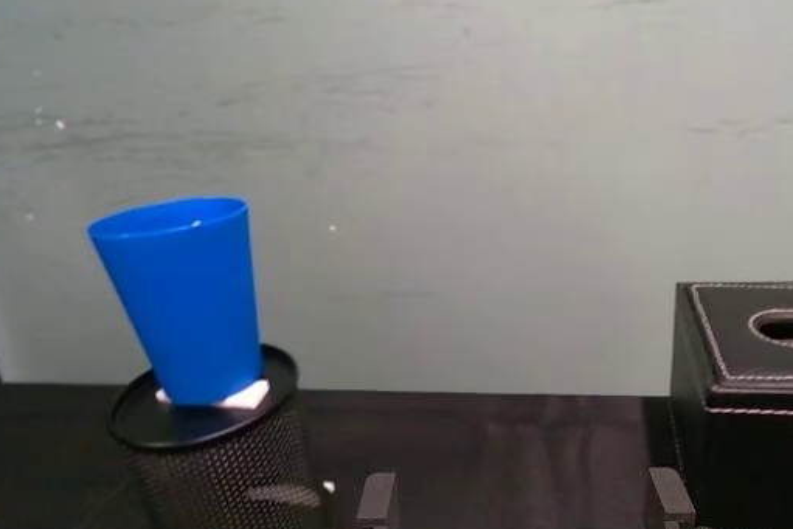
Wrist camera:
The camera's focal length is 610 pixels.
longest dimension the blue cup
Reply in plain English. Roughly 9.3 centimetres at its longest.
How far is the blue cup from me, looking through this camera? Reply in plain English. That's 23.2 centimetres.
